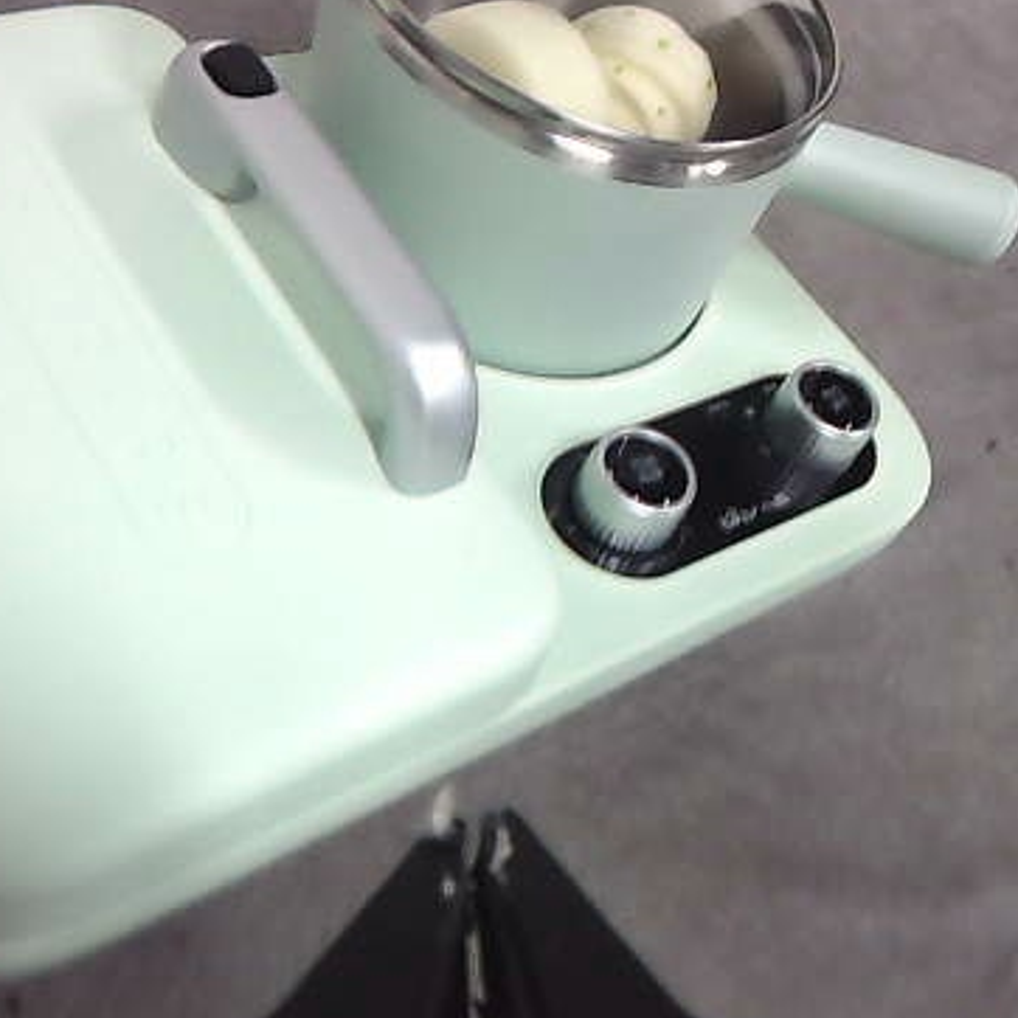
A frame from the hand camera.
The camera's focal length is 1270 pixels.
The span of the knob near (634, 485) from edge to edge is 3 cm.
The camera sees the knob near (634, 485) at a depth of 37 cm.
